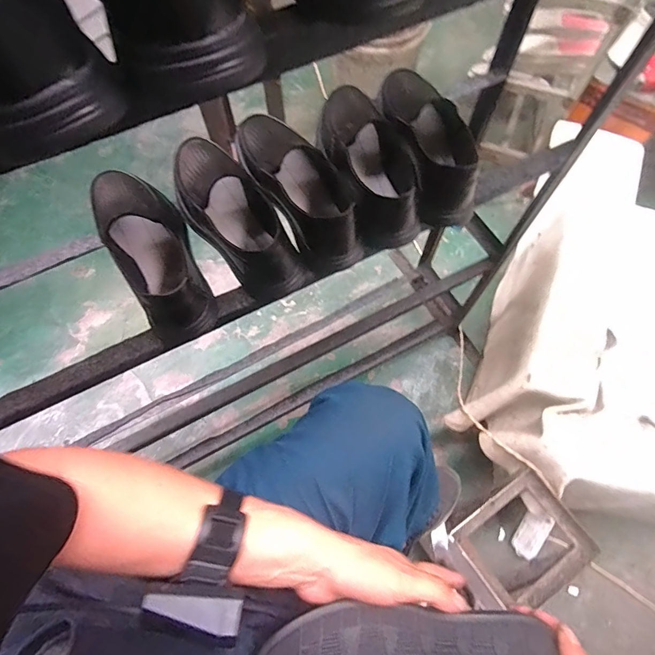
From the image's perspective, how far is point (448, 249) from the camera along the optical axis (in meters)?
1.362

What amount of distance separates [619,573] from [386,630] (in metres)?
0.959

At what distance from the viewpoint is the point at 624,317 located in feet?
2.929

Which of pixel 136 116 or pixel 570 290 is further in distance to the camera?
pixel 570 290

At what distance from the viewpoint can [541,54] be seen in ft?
3.761

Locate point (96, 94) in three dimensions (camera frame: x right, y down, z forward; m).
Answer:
(-0.117, -0.117, 0.211)

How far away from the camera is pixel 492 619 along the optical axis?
36.4 centimetres

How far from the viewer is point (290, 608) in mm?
382

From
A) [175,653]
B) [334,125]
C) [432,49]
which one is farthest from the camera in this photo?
[432,49]

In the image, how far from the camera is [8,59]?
0.183 metres

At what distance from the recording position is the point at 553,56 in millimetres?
1137

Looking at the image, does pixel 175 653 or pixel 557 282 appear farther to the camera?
pixel 557 282

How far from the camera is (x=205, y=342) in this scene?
122.1cm

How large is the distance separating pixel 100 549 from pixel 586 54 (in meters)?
1.409

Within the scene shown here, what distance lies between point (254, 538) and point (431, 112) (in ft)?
1.720

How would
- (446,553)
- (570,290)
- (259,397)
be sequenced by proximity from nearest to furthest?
(446,553) < (570,290) < (259,397)

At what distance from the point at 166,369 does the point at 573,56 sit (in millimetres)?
1377

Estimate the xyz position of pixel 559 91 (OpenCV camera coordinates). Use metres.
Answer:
(0.643, -0.654, 1.162)

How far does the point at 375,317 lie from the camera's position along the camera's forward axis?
2.739ft

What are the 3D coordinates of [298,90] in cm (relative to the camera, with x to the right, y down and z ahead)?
(-11.3, -91.7, 161.9)

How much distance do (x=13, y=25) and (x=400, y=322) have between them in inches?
44.72

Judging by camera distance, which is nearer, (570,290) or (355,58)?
(570,290)

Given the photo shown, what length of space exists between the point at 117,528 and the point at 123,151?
5.150ft
